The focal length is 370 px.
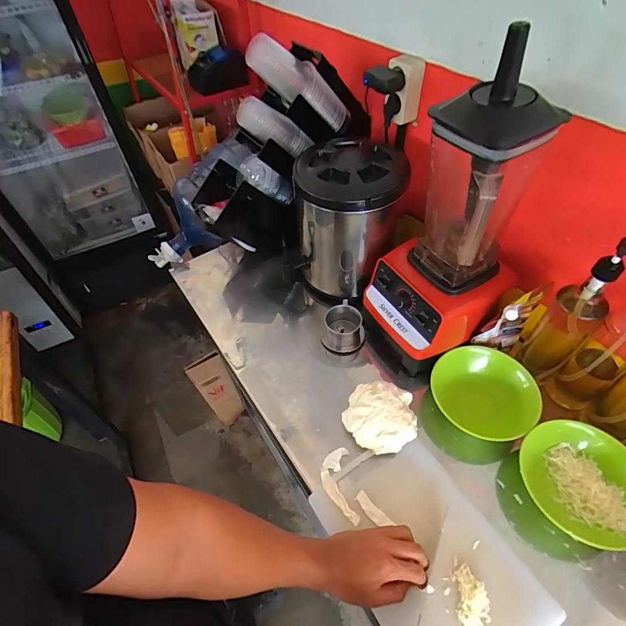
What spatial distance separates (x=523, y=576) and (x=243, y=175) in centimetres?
86.6

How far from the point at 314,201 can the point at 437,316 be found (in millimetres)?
287

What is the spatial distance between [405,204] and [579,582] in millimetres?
699

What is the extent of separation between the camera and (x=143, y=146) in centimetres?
132.0

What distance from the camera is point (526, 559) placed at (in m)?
0.517

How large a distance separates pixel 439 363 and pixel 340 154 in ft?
1.438

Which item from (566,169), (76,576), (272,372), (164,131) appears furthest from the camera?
(164,131)

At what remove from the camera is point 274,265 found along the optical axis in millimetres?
917

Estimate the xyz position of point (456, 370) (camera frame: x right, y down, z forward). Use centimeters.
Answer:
(25.8, 10.3, 67.4)

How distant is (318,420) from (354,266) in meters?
0.328

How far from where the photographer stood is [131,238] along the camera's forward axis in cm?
173.0

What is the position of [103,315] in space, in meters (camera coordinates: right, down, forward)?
(-0.982, 0.009, 1.756)

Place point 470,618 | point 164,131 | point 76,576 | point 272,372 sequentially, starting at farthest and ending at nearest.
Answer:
point 164,131 > point 272,372 > point 470,618 > point 76,576

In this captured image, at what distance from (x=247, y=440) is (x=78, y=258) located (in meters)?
1.086

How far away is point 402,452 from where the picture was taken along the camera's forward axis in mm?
617

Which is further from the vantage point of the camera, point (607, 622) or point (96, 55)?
point (96, 55)

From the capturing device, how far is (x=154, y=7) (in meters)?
0.885

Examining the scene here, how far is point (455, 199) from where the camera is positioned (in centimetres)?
59.0

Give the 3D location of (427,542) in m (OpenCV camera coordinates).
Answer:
(0.162, 0.327, 0.534)

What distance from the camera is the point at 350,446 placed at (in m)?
0.632

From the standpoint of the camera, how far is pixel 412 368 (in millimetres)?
717

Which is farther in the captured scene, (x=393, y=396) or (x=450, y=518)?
(x=393, y=396)

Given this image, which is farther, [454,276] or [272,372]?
[272,372]
